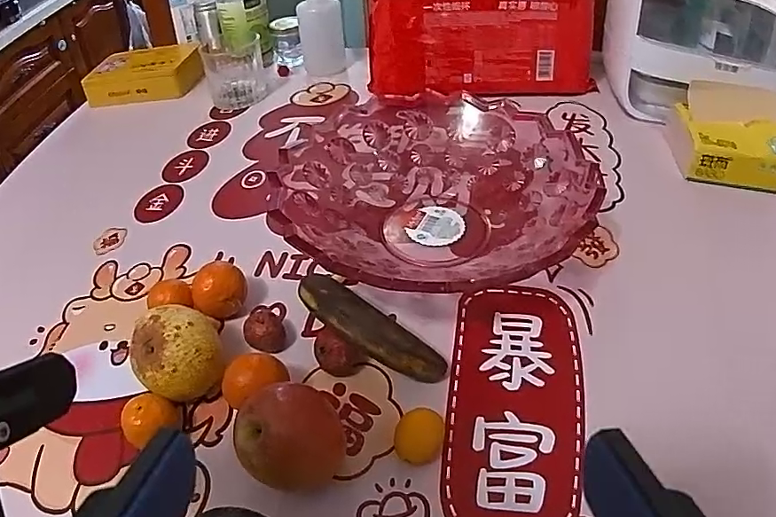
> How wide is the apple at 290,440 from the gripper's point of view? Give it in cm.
6.6 centimetres
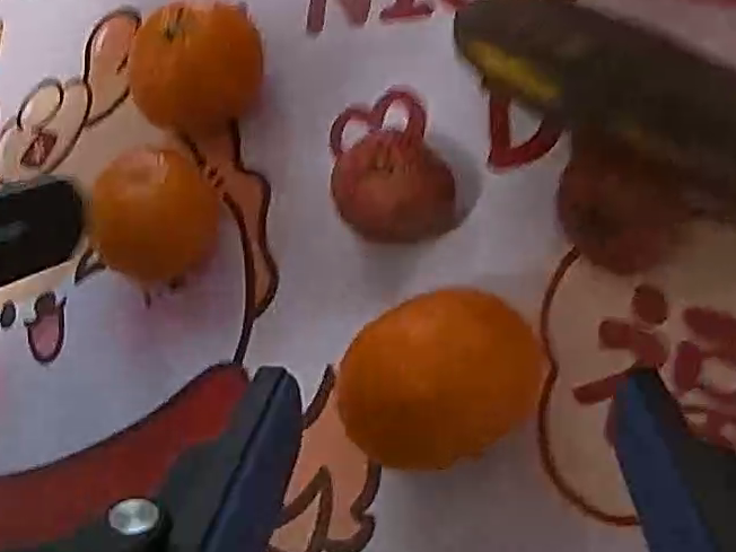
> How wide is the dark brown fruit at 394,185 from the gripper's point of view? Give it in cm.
3.1 centimetres
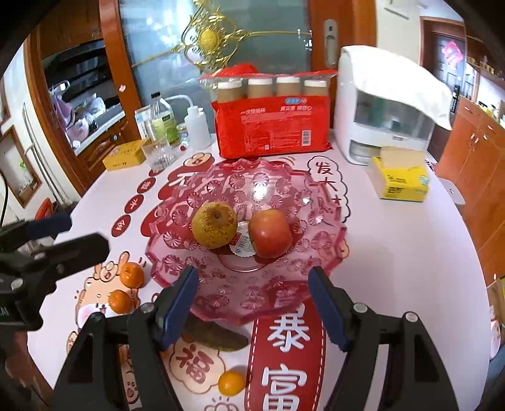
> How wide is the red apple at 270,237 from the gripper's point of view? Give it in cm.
5.3 centimetres
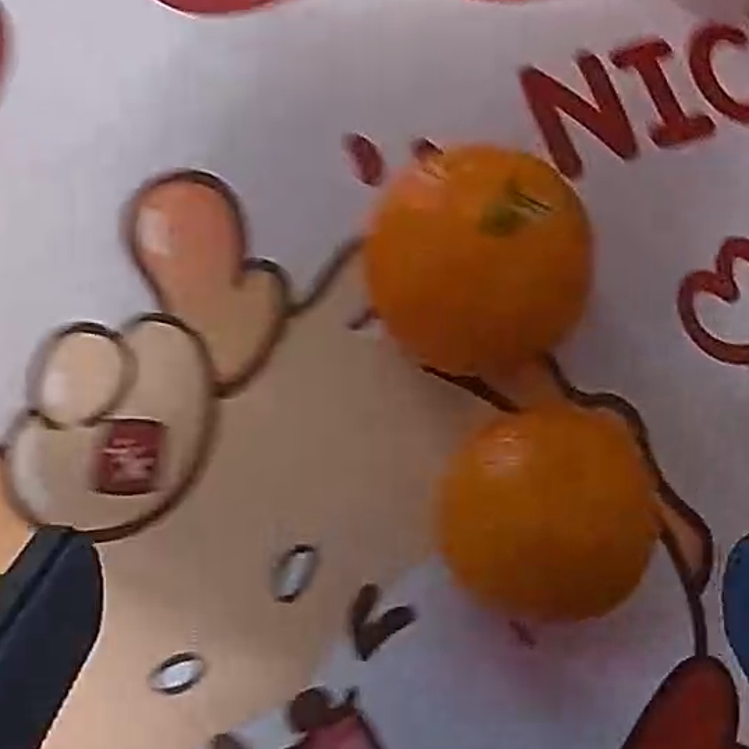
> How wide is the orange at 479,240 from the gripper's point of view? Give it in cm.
4.2 centimetres
